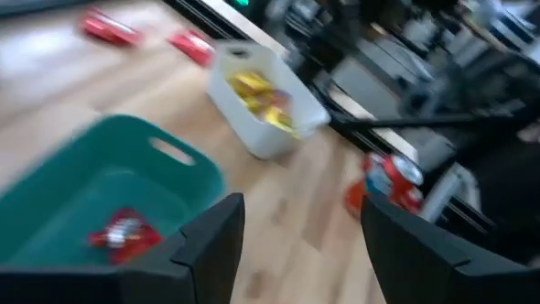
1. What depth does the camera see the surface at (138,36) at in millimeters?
roughly 524 mm
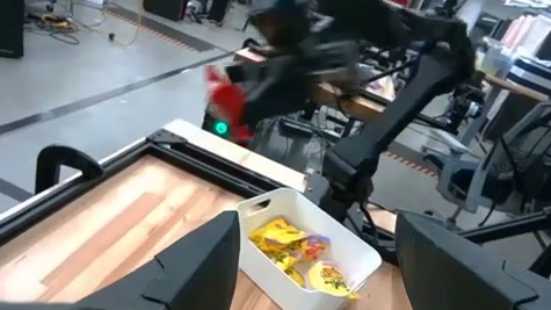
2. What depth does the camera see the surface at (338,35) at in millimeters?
roughly 436 mm
